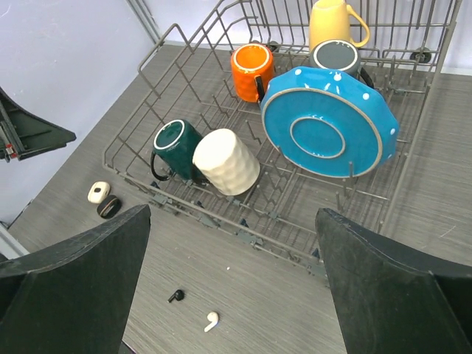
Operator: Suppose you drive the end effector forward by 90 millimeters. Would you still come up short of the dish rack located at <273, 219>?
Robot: yes
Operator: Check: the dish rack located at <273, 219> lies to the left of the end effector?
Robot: no
